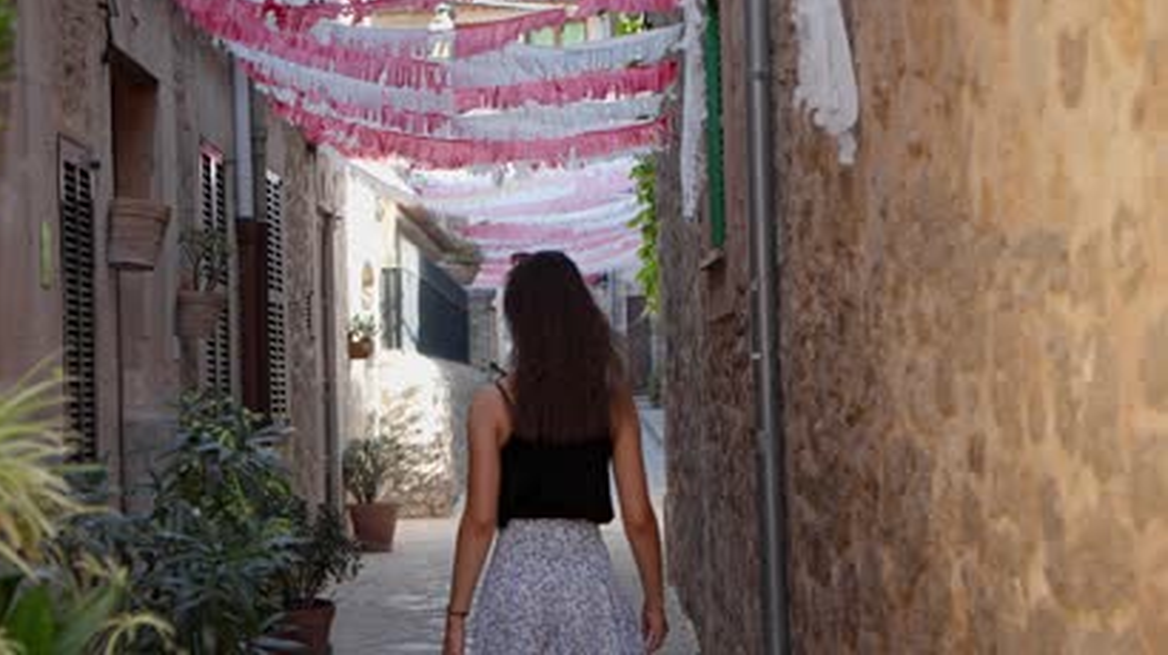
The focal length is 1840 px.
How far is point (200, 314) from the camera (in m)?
8.141
